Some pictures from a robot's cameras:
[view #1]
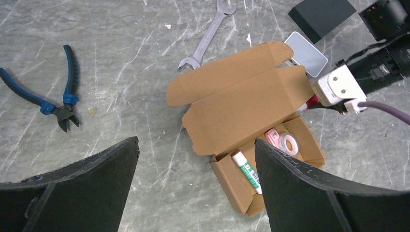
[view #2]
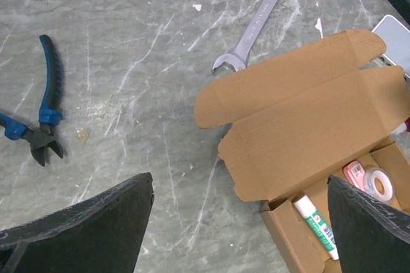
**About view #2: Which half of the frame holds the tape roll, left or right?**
Right

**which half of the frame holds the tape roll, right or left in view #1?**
Right

